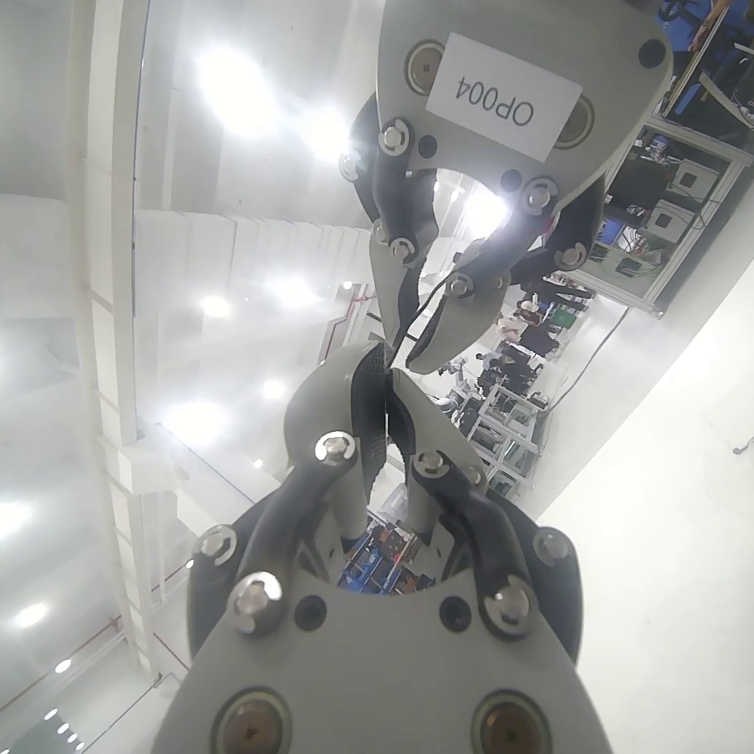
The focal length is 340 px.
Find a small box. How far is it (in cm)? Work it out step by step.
Pixel: (668, 220)
Endpoints: (650, 214), (686, 229)
Size in pixels = sqrt((686 - 650)^2 + (229 - 214)^2) = 39 px
Physical size: about 27.4 cm
Depth = focal length * physical size / size in pixels = 340 * 27.4 / 39 = 238.9 cm
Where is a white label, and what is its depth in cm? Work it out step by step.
Pixel: (484, 90)
Endpoints: (439, 70), (564, 125)
Size in pixels = sqrt((564 - 439)^2 + (125 - 70)^2) = 137 px
Physical size: about 3.5 cm
Depth = focal length * physical size / size in pixels = 340 * 3.5 / 137 = 8.7 cm
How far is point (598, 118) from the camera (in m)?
0.080
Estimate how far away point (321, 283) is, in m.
5.086
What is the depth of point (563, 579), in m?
0.068
